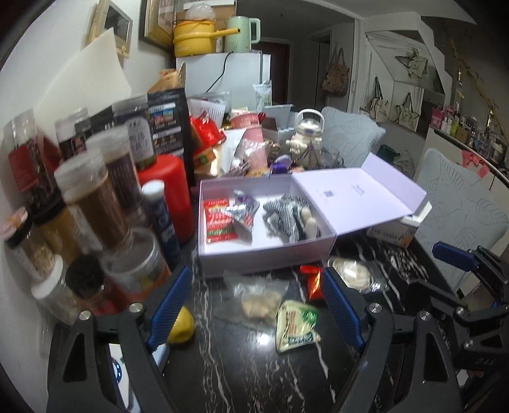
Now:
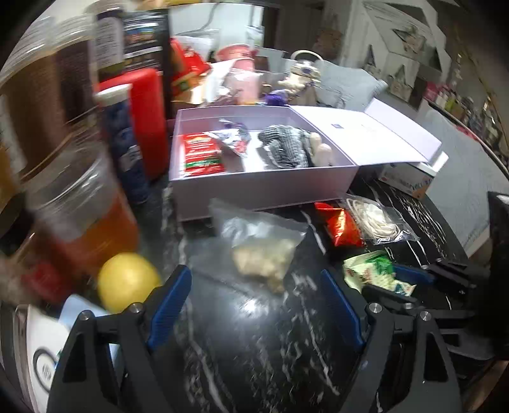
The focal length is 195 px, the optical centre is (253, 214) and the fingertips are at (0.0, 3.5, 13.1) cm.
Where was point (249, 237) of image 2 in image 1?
[250, 295]
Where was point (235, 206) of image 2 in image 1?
[241, 274]
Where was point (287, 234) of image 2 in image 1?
[275, 290]
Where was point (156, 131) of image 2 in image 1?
[183, 208]
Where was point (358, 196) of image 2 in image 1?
[337, 258]
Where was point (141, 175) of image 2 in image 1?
[175, 242]
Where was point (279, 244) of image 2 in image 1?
[270, 296]
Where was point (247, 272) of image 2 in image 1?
[252, 316]
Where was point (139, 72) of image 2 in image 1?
[169, 164]
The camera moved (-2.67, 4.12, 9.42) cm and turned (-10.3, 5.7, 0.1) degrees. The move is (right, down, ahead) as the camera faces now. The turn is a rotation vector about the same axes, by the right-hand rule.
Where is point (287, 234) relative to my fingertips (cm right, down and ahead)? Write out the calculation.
Same point in image 1: (275, 290)
Lens distortion: small
With the camera's turn undone = (275, 290) rotated by (10.3, -5.7, -0.1) degrees = (255, 252)
Shift in x = 255 - 287 = -32 px
Pixels from centre = 255 - 253 = 2 px
Depth = (focal length * move right - pixels from centre * move ahead) / shift = (195 * (-2.67) - 2 * 9.42) / (-32) = (-520.65 - 18.84) / (-32) = -539.49 / (-32) = 16.9 cm
Right of the camera = (x - centre x) * depth / focal length = (287 - 253) * 16.9 / 195 = 2.9 cm
Down from the camera = (y - centre y) * depth / focal length = (234 - 214) * 16.9 / 195 = 1.7 cm
From the fingertips = (right, down, depth) - fingertips = (2.9, 1.7, 16.9) - (0.0, 3.5, 13.1) = (2.9, -1.8, 3.8) cm
Between the fingers? no
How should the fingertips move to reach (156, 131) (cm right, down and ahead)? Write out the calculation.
Same point in image 1: (183, 208)
Lens distortion: too large to triangulate
Estimated depth: about 21.6 cm
Right of the camera: about -12.7 cm
Down from the camera: about -11.0 cm
From the fingertips = (right, down, depth) - fingertips = (-12.7, -11.0, 21.6) - (0.0, 3.5, 13.1) = (-12.7, -14.5, 8.5) cm
Between the fingers? no
